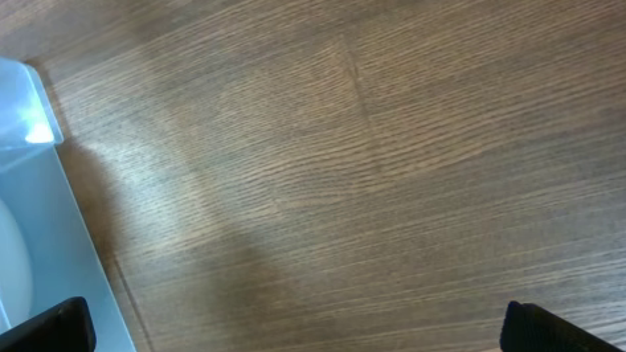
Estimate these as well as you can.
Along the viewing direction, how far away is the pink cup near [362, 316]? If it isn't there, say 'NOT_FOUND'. NOT_FOUND
table visible? Reply YES or NO. YES
Say the depth of the spot at pixel [363, 52]. Approx. 273 mm
